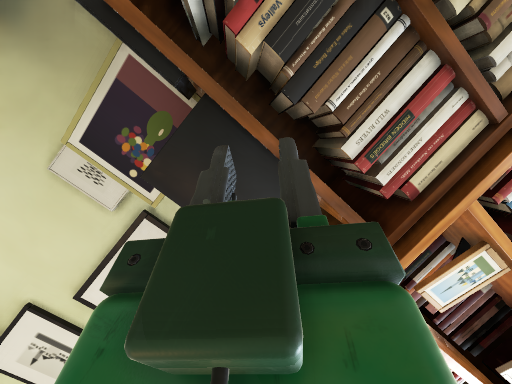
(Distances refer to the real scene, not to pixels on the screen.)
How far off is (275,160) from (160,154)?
6.55 inches

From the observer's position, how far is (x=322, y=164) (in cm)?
62.0

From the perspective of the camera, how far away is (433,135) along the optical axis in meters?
0.34

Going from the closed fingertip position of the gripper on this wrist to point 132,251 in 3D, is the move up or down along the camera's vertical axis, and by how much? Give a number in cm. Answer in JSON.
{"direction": "down", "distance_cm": 4.8}

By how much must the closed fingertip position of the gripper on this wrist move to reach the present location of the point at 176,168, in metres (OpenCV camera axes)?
(-0.116, -0.009, 0.146)

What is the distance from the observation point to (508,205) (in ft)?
1.22

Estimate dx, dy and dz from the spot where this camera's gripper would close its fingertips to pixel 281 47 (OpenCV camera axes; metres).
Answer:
(0.035, -0.173, 0.130)

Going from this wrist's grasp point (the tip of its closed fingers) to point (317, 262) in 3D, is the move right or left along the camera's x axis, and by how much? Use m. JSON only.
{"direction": "right", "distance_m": 0.019}

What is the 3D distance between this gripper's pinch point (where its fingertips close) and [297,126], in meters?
0.47

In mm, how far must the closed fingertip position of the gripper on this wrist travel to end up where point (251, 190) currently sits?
167

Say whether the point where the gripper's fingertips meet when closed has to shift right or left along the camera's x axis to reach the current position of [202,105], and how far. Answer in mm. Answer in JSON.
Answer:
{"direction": "left", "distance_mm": 74}

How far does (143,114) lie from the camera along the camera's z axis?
42.2cm

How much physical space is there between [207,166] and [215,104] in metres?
0.09

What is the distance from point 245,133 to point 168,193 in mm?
144

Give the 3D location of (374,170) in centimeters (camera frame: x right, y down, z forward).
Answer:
(20.7, -3.8, 36.4)

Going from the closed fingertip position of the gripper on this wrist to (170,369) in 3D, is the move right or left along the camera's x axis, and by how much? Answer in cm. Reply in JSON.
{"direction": "left", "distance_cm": 1.7}

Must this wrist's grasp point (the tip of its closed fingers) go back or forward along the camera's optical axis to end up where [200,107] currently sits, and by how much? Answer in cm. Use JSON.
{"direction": "forward", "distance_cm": 13.1}

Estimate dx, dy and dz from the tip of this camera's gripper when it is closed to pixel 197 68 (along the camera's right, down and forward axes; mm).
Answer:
(-77, -136, 117)

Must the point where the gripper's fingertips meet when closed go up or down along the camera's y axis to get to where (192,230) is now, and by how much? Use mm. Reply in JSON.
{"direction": "down", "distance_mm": 35}

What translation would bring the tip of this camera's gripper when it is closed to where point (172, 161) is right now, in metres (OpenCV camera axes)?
(-0.120, -0.018, 0.144)
